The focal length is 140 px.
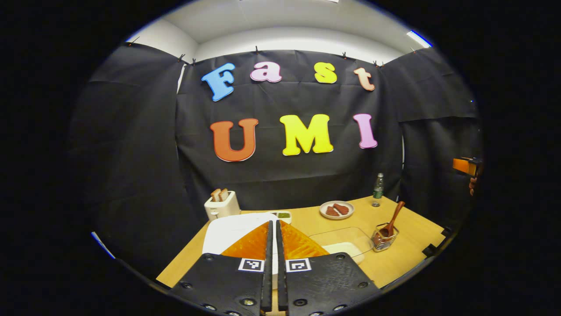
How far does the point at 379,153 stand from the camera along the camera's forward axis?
3.037 ft

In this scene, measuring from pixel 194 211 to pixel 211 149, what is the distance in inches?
21.17

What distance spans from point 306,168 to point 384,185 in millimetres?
758

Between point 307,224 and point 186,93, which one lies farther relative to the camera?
point 186,93

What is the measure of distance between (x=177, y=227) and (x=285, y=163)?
2.994 ft

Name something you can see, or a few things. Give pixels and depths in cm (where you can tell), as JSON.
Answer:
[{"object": "bench", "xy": [412, 245]}, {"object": "rice cooker", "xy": [228, 230]}, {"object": "clear container", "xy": [342, 245]}, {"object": "wooden spoon", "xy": [397, 211]}, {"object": "toaster", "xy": [222, 205], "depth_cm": 57.2}]

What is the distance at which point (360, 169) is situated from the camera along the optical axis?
3.058 ft

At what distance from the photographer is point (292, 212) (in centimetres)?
77.0

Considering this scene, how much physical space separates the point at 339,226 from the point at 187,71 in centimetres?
162.8

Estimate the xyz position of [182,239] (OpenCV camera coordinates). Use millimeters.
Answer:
(-679, 627, 632)

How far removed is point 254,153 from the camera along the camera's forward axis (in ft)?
2.927

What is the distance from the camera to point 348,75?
87.9 cm

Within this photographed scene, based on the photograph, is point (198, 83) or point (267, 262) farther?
point (198, 83)

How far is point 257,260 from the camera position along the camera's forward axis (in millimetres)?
63

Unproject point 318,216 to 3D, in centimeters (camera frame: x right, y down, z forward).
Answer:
(21.3, 35.4, 69.6)

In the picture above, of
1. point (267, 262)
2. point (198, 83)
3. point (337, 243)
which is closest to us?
point (267, 262)

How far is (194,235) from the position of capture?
75.3 centimetres

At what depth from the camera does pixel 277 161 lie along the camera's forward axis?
0.903 meters
